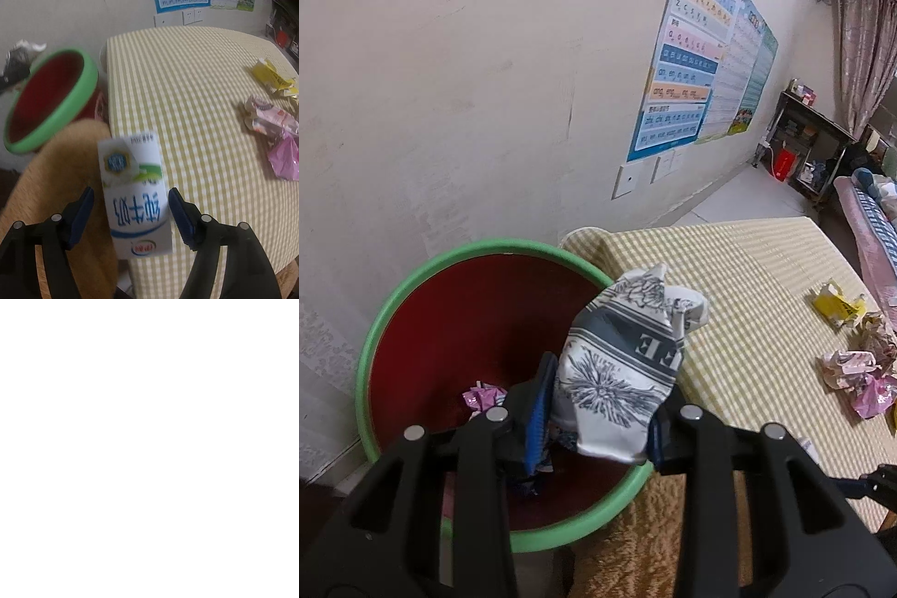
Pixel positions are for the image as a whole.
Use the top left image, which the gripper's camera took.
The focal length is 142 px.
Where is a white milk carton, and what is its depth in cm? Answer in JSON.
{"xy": [134, 190], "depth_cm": 9.9}
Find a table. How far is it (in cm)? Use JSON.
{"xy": [195, 96], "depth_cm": 12.6}
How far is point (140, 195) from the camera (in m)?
0.098
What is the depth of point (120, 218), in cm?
9.7
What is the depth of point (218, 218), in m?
0.094
